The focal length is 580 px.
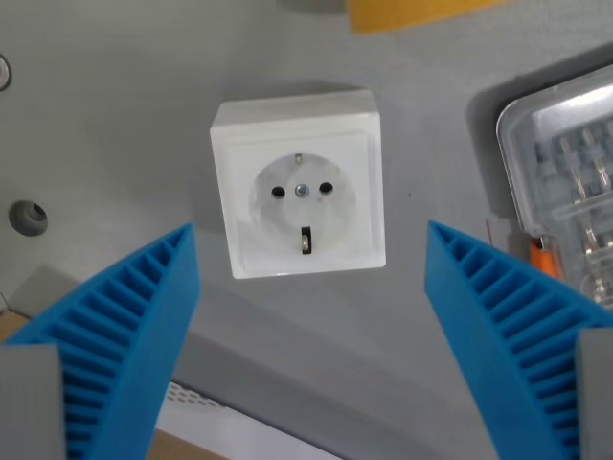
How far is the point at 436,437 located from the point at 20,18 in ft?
0.914

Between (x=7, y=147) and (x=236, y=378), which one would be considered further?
(x=236, y=378)

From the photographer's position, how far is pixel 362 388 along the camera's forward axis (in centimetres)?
30.3

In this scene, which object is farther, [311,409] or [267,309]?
[311,409]

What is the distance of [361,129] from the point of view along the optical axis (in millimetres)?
201

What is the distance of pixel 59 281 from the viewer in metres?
0.277

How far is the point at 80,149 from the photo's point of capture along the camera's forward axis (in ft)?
0.826

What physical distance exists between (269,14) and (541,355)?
6.89 inches

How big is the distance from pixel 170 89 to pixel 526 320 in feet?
0.589

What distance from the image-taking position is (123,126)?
247 mm

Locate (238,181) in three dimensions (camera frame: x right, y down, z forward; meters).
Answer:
(-0.025, -0.022, 0.208)

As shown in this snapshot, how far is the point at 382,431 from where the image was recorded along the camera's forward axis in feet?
1.030

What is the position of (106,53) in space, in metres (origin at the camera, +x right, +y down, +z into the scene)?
(-0.081, -0.076, 0.235)

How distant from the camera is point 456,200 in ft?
0.858

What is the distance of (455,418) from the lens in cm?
31.0

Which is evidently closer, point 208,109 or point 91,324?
point 91,324

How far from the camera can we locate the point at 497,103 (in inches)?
9.61

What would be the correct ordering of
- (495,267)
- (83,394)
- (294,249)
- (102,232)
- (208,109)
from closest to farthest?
(83,394), (495,267), (294,249), (208,109), (102,232)

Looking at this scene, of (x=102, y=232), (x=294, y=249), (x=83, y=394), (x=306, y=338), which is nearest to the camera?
(x=83, y=394)

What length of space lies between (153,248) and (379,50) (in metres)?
0.142

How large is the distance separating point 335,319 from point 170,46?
0.476 feet

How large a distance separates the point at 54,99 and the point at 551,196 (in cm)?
21.0

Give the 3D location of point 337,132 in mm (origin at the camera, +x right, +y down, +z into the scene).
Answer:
(10, -38, 201)
